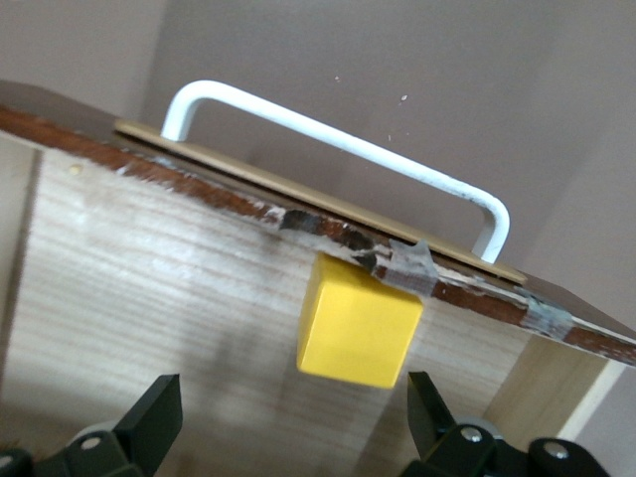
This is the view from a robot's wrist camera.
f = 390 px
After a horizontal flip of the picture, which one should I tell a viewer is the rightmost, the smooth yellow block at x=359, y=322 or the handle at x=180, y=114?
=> the handle
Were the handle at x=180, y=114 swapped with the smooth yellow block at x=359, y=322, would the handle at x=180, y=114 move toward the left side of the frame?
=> no
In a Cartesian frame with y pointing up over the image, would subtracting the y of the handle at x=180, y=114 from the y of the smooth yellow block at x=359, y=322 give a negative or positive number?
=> negative
